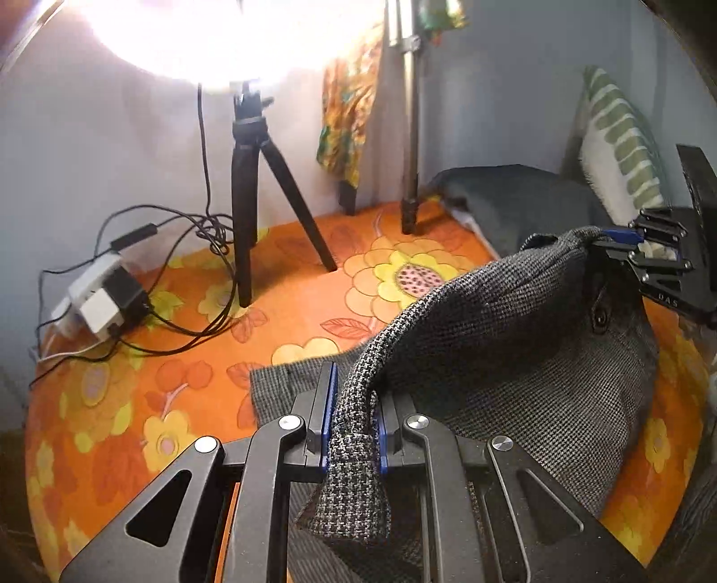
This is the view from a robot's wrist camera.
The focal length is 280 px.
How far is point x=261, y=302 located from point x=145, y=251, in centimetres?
about 20.0 centimetres

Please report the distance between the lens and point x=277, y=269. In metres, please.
about 0.310 metres

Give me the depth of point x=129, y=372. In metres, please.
about 0.210 metres

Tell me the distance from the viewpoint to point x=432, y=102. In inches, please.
about 12.6 inches

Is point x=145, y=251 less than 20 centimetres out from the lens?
no

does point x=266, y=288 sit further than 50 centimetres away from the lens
no

